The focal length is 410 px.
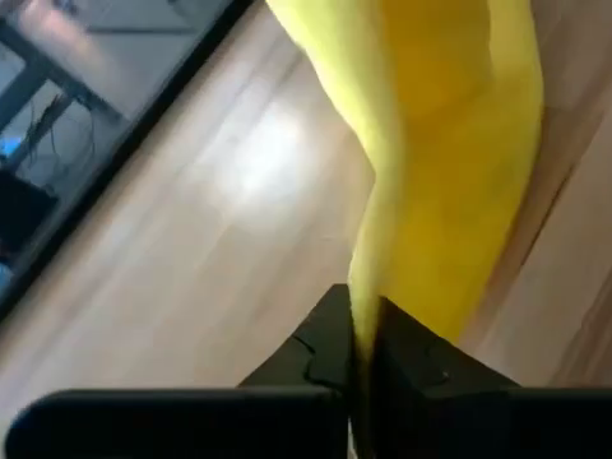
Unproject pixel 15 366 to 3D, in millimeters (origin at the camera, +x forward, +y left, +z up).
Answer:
(322, 224, -106)

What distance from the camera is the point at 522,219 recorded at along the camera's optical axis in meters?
0.173

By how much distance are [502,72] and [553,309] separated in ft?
0.353

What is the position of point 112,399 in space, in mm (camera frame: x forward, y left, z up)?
(35, 16, -14)

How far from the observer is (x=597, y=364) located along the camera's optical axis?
134 mm

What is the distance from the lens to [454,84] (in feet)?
0.573

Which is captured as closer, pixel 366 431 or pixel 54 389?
pixel 366 431

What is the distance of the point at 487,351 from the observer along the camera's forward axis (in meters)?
0.154

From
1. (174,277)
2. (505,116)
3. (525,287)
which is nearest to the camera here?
(525,287)

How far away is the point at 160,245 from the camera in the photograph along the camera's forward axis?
30.3 cm

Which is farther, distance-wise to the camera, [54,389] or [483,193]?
[54,389]

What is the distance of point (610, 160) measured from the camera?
0.165 m

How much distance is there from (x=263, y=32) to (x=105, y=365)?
313mm

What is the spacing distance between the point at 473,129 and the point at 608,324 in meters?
0.090

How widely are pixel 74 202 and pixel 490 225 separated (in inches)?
14.10

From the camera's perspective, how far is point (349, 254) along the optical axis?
0.211 meters

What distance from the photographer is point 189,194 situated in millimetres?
317

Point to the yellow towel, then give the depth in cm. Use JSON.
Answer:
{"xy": [365, 288], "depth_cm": 9.8}
